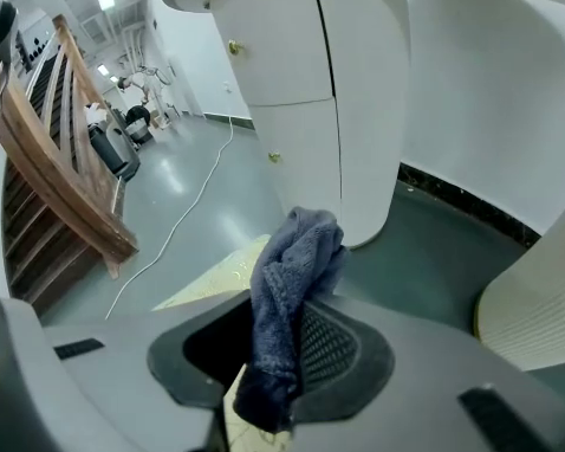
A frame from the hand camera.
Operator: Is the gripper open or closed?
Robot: The gripper is closed on the item it is holding.
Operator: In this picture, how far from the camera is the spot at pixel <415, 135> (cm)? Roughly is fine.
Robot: roughly 55 centimetres
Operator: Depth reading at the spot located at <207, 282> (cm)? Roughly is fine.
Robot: roughly 16 centimetres
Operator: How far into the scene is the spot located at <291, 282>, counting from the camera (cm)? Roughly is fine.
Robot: roughly 10 centimetres
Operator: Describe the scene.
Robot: A gripper holds a bunched-up dark blue fabric item in a room with a shiny grey-green floor. A white cabinet with small brass-coloured knobs stands ahead, and a wooden staircase is on the left. A white cable runs along the floor towards equipment in the background.
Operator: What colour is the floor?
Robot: The floor is a grey-green colour.
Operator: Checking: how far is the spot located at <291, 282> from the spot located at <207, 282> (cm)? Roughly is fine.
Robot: roughly 10 centimetres
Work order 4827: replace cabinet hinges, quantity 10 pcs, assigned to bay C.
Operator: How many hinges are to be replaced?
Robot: 10 pcs
